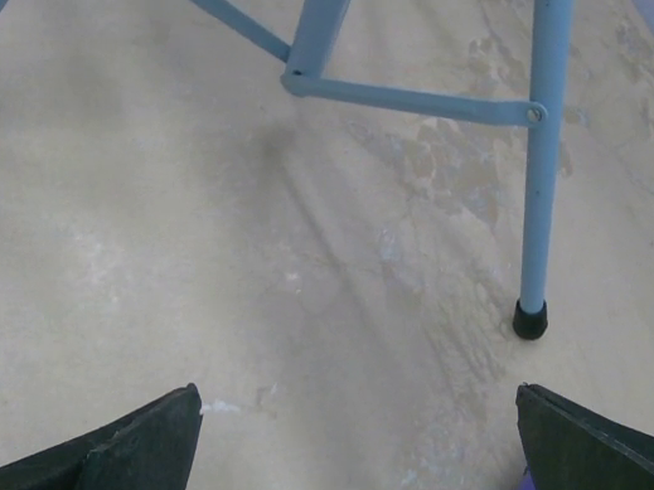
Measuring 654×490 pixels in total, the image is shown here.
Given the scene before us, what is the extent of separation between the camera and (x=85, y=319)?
0.27 meters

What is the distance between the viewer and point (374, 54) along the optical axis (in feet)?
1.27

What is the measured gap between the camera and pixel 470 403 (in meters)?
0.30

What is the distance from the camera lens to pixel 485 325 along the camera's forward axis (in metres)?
0.32

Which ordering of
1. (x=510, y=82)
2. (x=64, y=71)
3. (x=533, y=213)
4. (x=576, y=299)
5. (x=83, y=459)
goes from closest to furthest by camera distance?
(x=83, y=459) < (x=533, y=213) < (x=64, y=71) < (x=576, y=299) < (x=510, y=82)

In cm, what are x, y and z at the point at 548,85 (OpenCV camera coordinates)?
(8.7, -6.2, 20.9)

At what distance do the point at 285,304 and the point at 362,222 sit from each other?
0.233 ft

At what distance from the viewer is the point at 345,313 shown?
304 mm

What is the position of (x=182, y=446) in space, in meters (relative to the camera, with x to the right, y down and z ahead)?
(-0.034, 0.048, 0.130)

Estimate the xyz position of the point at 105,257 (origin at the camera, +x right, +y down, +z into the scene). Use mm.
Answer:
(-111, 7, 284)

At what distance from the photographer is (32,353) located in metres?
0.26

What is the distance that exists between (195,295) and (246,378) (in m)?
0.05

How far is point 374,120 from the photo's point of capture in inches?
14.31

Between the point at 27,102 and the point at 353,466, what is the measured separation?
0.26 m

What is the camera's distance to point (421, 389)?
29.6 cm

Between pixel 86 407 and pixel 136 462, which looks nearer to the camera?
pixel 136 462

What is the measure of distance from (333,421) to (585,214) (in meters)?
0.24

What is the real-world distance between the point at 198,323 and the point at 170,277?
0.03 metres

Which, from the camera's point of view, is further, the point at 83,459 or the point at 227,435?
the point at 227,435

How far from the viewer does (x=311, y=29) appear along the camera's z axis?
279 mm

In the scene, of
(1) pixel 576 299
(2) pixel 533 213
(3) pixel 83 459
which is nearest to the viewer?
(3) pixel 83 459

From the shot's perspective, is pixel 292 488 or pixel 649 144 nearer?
pixel 292 488

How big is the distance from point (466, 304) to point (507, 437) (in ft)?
0.26
